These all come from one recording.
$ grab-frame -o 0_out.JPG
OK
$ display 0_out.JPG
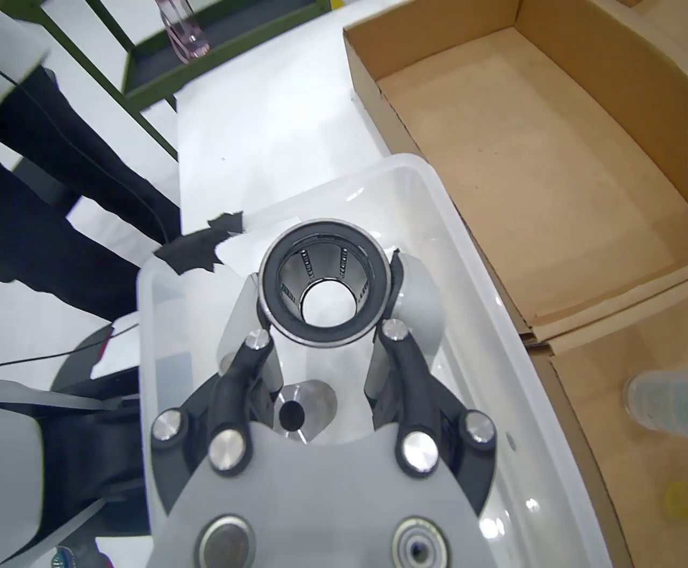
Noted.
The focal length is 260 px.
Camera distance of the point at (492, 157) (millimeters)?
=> around 228 millimeters
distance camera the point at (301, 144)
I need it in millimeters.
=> around 298 millimeters
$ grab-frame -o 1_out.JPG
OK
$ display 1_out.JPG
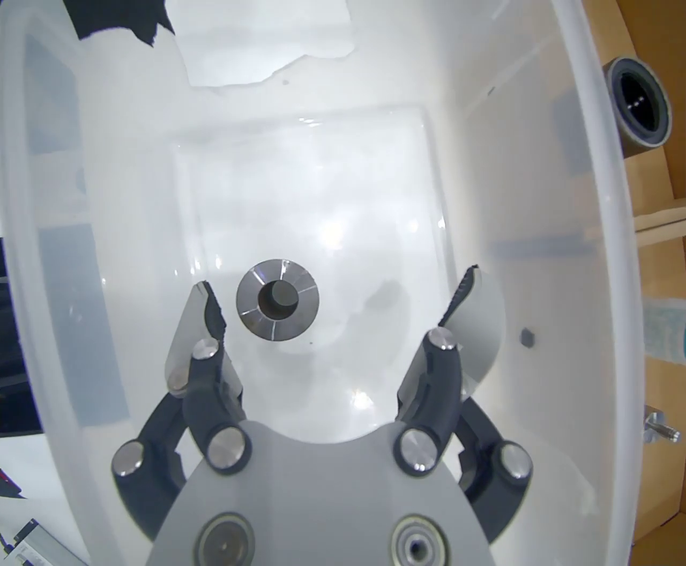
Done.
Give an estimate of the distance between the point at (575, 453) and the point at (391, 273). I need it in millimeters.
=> around 129 millimeters
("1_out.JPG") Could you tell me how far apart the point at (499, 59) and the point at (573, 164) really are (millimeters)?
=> around 64 millimeters
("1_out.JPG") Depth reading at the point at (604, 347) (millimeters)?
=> around 86 millimeters
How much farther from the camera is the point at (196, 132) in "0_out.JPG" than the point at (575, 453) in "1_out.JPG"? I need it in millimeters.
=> 252 millimeters
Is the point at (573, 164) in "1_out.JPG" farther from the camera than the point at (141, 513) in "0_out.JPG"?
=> no
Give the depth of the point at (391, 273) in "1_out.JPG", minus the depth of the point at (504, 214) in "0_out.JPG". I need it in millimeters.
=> -38 millimeters
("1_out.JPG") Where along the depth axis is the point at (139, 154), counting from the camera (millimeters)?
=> around 155 millimeters
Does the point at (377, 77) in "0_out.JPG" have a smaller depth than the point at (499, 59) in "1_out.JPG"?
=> no
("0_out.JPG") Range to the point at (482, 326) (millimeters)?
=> around 121 millimeters
